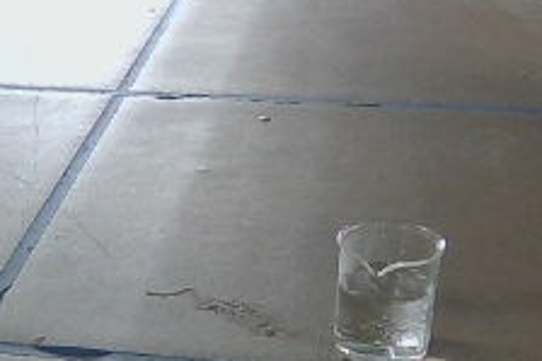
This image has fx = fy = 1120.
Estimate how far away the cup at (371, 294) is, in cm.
52.0
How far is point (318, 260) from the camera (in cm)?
64.5
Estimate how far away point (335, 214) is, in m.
0.700
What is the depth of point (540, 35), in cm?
102.8
